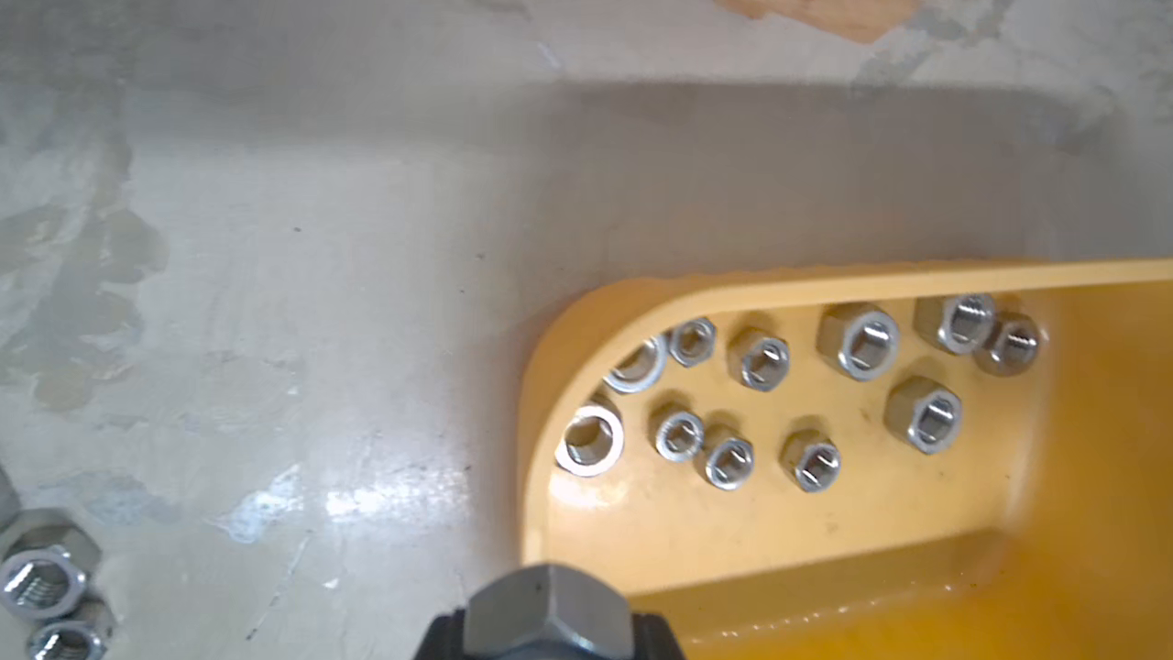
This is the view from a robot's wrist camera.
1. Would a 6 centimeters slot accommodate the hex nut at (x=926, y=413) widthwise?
yep
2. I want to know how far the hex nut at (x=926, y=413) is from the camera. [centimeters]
24.0 centimeters
